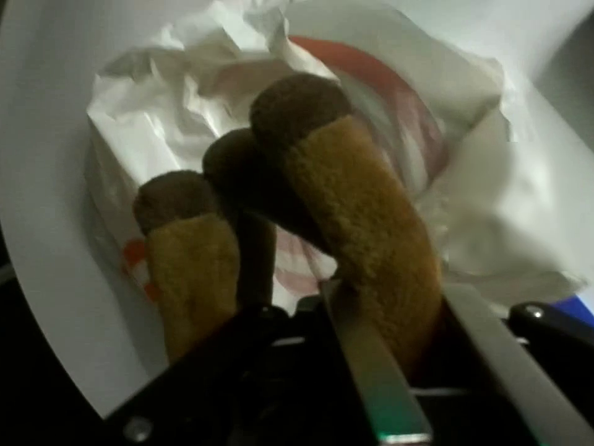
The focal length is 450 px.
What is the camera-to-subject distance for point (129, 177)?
0.384m

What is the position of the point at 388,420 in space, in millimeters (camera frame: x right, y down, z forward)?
(15, 32, 74)

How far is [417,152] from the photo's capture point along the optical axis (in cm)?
40.3

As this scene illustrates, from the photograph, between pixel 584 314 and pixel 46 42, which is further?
pixel 46 42

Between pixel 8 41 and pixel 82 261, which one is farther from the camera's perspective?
pixel 82 261

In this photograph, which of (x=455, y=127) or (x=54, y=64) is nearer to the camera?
(x=455, y=127)

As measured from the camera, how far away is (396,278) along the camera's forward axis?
0.348ft

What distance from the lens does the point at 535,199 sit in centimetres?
29.2

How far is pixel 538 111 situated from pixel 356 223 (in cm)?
32.2

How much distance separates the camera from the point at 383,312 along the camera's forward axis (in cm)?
10.6

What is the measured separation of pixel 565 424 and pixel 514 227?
0.221 meters

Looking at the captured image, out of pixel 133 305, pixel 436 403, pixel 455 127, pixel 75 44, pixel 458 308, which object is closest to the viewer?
pixel 436 403

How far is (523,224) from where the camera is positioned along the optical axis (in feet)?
0.913

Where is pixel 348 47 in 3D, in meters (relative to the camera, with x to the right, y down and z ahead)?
(0.044, -0.149, 0.388)

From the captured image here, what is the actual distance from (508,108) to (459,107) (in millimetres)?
38

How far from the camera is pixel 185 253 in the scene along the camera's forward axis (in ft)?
0.406

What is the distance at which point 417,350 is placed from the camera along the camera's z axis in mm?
109

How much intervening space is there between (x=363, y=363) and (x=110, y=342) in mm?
615

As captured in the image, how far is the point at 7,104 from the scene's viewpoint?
1.749 feet

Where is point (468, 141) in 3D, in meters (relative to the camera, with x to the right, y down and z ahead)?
(0.141, -0.067, 0.378)

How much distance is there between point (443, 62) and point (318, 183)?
0.311m

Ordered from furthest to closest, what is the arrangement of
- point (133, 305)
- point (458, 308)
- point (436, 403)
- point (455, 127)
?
1. point (133, 305)
2. point (455, 127)
3. point (458, 308)
4. point (436, 403)

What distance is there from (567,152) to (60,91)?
1.669ft
